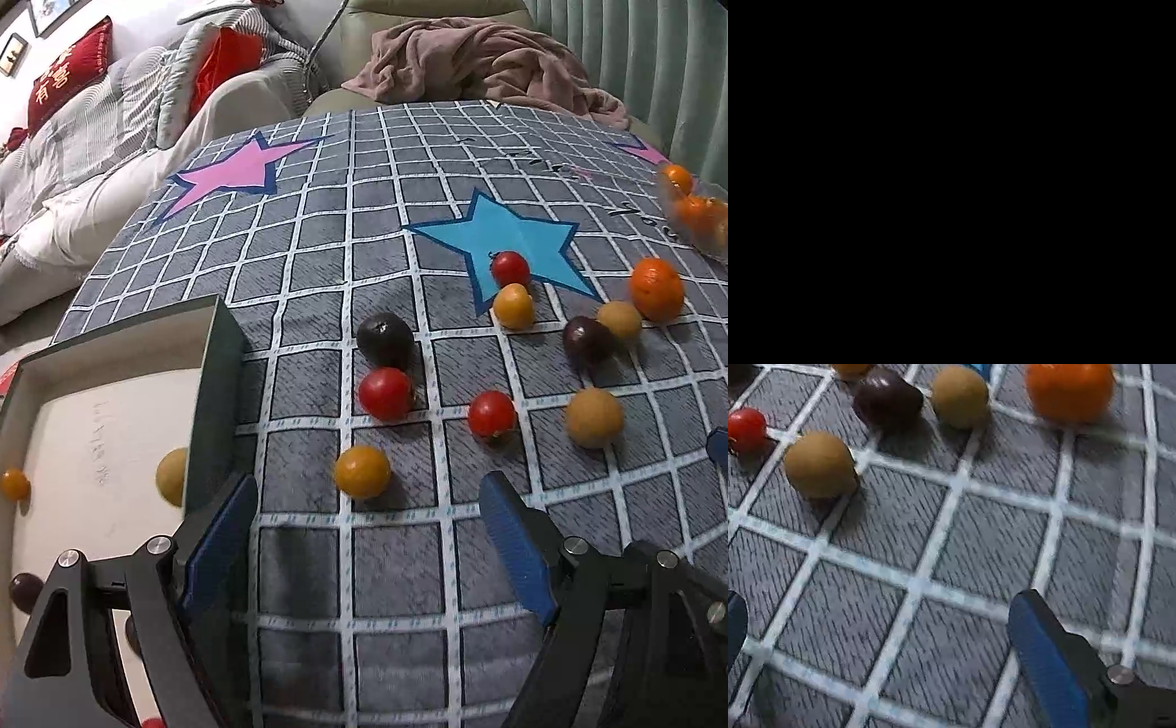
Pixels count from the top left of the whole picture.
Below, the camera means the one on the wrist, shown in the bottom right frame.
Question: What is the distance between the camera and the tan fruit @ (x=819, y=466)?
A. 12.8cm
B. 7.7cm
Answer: A

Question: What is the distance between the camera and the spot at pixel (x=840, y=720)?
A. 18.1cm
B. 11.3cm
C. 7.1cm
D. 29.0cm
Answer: B

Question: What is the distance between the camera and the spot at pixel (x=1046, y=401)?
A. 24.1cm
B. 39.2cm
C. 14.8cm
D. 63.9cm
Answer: C

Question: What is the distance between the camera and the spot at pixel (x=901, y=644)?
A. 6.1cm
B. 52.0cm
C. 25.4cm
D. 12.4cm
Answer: D

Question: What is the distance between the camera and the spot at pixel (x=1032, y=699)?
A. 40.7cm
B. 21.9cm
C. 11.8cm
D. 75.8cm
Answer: C

